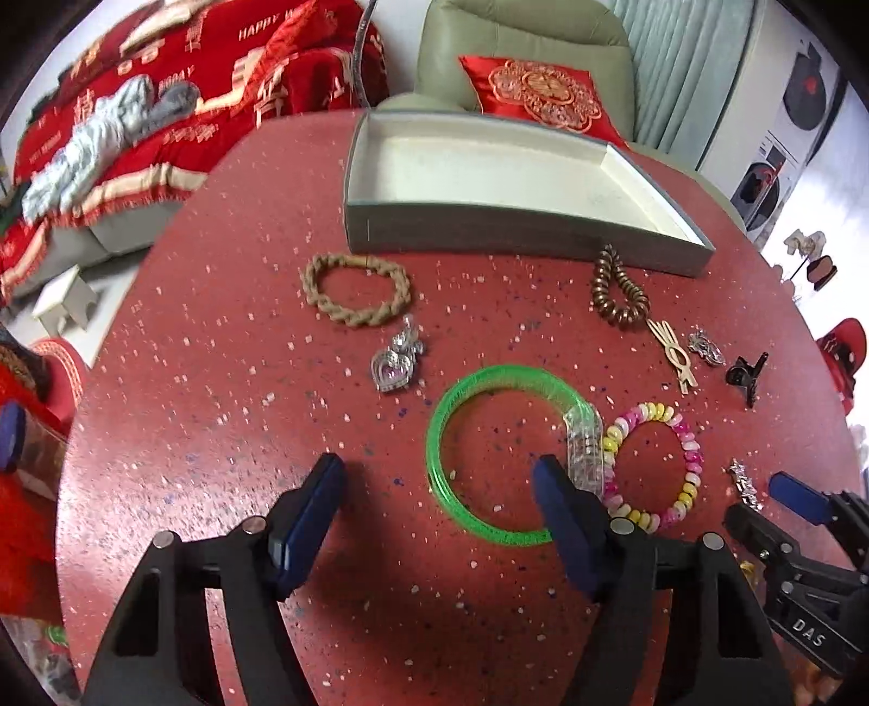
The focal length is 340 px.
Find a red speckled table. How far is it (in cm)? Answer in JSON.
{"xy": [218, 435], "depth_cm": 12.4}
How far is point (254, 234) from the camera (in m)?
0.194
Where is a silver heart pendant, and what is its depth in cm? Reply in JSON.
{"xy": [394, 361], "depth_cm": 14.5}
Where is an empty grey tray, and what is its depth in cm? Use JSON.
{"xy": [489, 228], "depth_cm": 17.9}
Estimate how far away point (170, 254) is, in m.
0.182
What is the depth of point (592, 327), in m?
0.176
